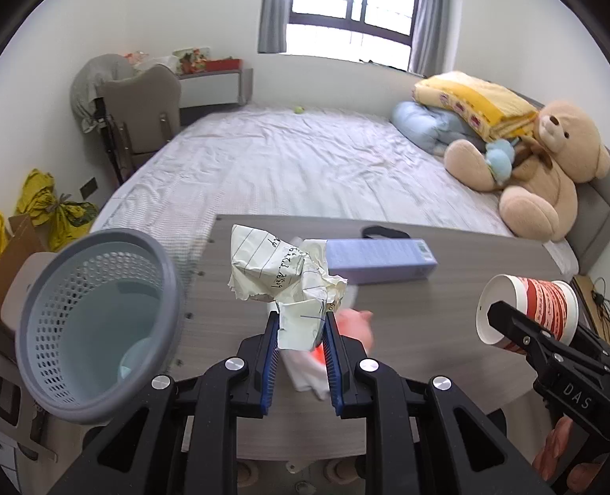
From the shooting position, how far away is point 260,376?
0.072 metres

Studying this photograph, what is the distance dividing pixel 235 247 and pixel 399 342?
19.9cm

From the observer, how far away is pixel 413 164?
87.8 centimetres

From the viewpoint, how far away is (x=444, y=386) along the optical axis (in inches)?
2.38

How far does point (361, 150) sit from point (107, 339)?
39.41 inches

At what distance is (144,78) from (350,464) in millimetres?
1342

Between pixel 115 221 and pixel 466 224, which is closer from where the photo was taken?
pixel 115 221

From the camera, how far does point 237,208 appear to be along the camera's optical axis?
520 millimetres

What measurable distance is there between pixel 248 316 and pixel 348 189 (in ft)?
1.615

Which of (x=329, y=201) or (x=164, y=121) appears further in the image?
(x=164, y=121)

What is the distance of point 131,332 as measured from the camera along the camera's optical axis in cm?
36.6

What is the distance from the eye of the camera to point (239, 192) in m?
0.568

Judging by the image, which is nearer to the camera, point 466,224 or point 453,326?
point 453,326

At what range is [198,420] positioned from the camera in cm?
4.8

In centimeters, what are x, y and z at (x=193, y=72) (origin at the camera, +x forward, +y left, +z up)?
(113.6, 71.0, 114.3)

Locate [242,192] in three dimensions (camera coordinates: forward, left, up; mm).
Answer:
(572, 153, 137)

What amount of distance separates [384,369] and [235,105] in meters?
1.677

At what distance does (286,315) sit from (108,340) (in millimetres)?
445

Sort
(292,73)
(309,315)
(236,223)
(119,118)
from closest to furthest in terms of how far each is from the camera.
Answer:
(309,315), (236,223), (119,118), (292,73)

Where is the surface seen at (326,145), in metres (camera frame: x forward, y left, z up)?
(0.880, -0.085, 0.393)

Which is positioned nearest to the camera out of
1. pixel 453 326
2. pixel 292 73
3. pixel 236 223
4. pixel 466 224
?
pixel 453 326

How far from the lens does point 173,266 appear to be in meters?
0.245

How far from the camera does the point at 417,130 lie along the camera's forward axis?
3.565 ft
